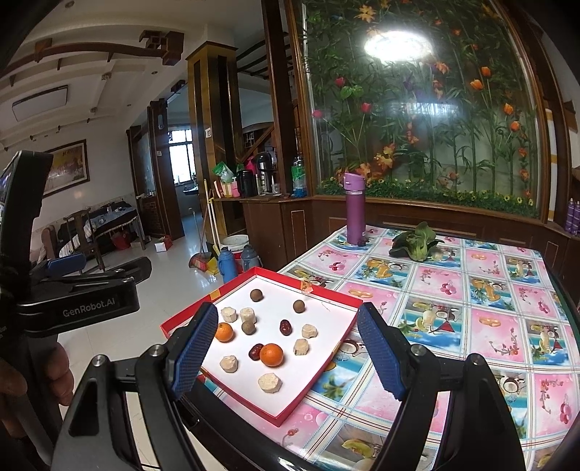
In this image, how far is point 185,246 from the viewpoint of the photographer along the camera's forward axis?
2.995m

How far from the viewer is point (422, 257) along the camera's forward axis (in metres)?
0.494

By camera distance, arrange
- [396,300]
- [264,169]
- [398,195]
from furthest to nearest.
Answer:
[264,169]
[398,195]
[396,300]

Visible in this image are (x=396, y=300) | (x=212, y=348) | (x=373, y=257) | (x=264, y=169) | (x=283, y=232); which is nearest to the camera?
(x=212, y=348)

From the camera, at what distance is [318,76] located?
1285 millimetres

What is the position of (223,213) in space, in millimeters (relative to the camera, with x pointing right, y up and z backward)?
(-631, 310, -2148)

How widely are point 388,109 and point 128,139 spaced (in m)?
4.939

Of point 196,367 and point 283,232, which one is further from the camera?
point 283,232

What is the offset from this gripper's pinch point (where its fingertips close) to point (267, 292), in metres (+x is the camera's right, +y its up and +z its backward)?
(-0.041, -0.061, -0.317)

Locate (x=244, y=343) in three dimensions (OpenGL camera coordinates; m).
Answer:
(-0.065, -0.152, -0.316)

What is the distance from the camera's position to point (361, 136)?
4.269 feet

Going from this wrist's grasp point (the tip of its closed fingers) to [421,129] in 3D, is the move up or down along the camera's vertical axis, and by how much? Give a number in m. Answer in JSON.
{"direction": "up", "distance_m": 0.745}

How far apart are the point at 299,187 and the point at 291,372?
4.812 feet

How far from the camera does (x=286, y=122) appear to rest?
157.6 centimetres

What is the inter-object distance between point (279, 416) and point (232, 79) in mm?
2628

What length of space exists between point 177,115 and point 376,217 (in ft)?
16.211

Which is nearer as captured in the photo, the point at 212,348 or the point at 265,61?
the point at 212,348

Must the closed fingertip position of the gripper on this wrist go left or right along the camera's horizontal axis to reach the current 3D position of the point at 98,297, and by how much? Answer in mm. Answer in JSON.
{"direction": "left", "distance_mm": 104}

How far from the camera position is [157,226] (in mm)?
3510

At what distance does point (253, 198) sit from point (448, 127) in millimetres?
1523

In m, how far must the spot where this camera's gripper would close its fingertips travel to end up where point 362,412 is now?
0.192

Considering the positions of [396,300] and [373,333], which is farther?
[396,300]

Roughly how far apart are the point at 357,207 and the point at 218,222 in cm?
182.9

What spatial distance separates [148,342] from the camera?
48.15 inches

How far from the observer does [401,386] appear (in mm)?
60

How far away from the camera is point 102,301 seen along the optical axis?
0.089 metres

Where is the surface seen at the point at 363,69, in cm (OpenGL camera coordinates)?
(50.6, 116.8, -107.7)
